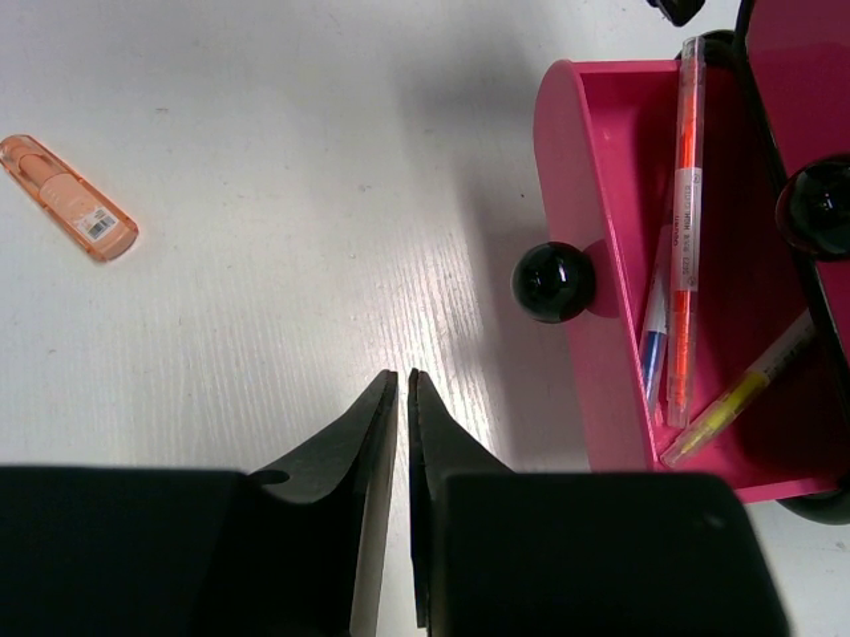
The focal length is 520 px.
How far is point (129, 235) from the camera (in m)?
0.268
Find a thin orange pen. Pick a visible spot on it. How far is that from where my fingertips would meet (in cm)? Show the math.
Where the fingertips would meet: pixel (403, 384), depth ≈ 14.9 cm
Thin orange pen: pixel (692, 73), depth ≈ 20.1 cm
Ahead = object depth − fingertip depth = 20.1 − 14.9 = 5.2 cm
Right of the fingertips ≈ 11.1 cm
Down from the fingertips ≈ -11.5 cm
Straight-line distance = √(ahead² + right² + down²) = √(5.2² + 11.1² + (-11.5)²) = 16.8 cm
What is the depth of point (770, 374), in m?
0.199
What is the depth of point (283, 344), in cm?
27.1
